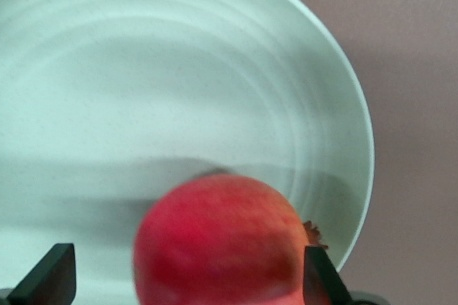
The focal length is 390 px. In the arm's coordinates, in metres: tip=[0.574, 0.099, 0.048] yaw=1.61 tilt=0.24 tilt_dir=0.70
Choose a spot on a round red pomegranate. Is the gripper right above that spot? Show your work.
Round red pomegranate: pixel (221, 262)
Going straight down, the gripper lands at: (193, 254)
Gap right in the image ≈ 0.009 m
Gap up in the image ≈ 0.011 m, ignoring height (the point only appears below the landing spot because of the viewpoint)
Image right, in the arm's axes = (cos(yaw), sin(yaw)) = (cos(1.61), sin(1.61)) = (-0.039, 0.999)
Image up, in the arm's axes = (-sin(yaw), cos(yaw)) = (-0.999, -0.039)
Move = gap right × image right + gap up × image up = 0.009 × (-0.039, 0.999) + 0.011 × (-0.999, -0.039) = (-0.011, 0.009) m
Target = tip + move = (0.574, 0.099) + (-0.011, 0.009) = (0.563, 0.108) m
Distance to move = √((-0.011)² + 0.009²) = 0.014 m
Lined up (within 0.02 m)? 0.014 < 0.02, so yes
